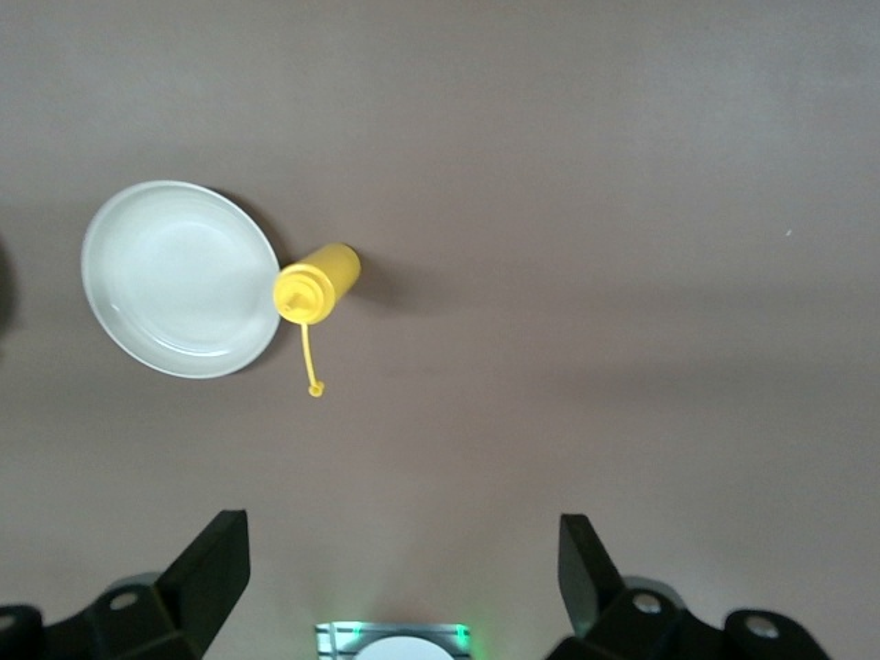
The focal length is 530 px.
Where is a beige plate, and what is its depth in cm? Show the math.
Location: (179, 278)
Opposite edges: (180, 182), (180, 376)
Apparent size = 376 - 182 = 194 px
Physical size ≈ 19.7 cm
Distance from the camera = focal length · physical size / apparent size = 530 · 19.7 / 194 = 53.8 cm
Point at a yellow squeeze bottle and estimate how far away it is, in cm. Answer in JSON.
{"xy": [321, 286], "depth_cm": 39.5}
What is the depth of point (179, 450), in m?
0.61
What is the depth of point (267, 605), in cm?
67.4
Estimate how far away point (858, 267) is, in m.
0.53
